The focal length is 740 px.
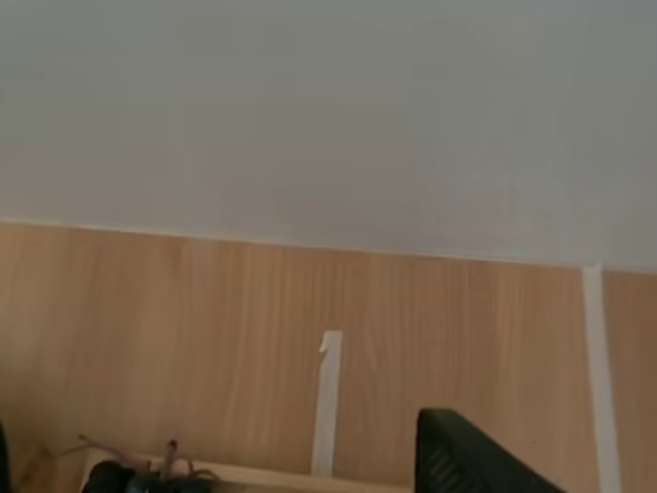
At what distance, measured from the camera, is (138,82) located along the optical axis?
349 mm

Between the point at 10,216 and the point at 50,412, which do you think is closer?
the point at 50,412

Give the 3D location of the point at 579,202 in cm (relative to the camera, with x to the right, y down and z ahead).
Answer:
(14.1, -2.5, 42.1)

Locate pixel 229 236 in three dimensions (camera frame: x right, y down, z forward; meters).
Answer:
(-0.067, -0.007, 0.495)

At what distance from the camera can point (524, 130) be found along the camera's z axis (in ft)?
1.19

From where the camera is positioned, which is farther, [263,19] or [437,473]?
[263,19]

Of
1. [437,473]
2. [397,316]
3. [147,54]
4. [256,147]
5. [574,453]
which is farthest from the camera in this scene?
[397,316]

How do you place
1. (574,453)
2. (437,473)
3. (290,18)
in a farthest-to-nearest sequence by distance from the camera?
(574,453) > (290,18) > (437,473)

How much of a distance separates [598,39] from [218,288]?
28.0 centimetres

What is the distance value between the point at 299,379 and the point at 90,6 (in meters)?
0.25

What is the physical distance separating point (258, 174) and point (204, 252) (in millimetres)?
96

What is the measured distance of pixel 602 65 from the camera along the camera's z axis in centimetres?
31.5

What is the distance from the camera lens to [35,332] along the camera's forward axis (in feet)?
1.53

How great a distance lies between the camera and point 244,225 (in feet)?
1.57

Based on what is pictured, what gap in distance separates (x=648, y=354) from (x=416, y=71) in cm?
25.5

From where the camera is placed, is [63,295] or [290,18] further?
[63,295]

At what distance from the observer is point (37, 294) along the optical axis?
478 millimetres

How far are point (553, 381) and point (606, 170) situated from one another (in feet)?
0.46

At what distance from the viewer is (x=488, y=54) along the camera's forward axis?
0.31m

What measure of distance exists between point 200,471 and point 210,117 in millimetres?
193

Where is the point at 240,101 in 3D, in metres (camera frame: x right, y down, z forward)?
(-0.043, -0.071, 0.358)

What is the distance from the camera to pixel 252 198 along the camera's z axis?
1.465 ft

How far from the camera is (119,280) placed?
483 mm
